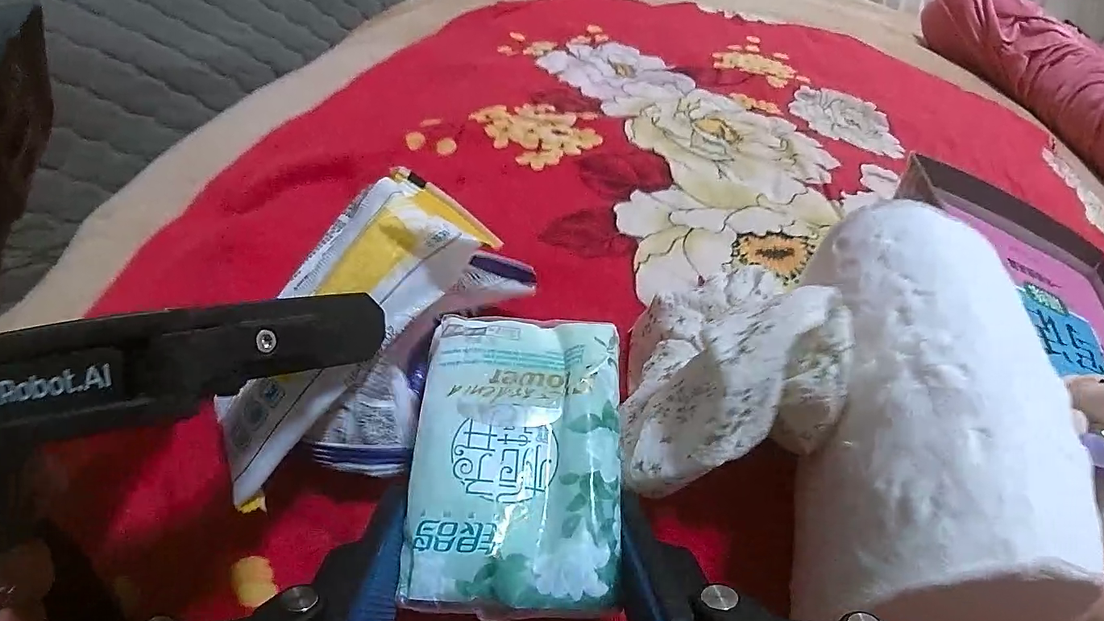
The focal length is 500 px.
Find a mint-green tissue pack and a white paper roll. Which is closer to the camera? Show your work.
Mint-green tissue pack: pixel (514, 450), depth ~ 11.2 cm
White paper roll: pixel (941, 432), depth ~ 7.3 cm
Comparison: 7.3 < 11.2
Closer: white paper roll
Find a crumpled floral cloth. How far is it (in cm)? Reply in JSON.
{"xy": [716, 385], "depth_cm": 10.6}
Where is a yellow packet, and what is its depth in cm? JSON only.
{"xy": [361, 271], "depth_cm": 13.7}
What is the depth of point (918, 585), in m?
0.060
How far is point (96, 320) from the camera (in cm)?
6.1
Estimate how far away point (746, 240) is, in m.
0.207
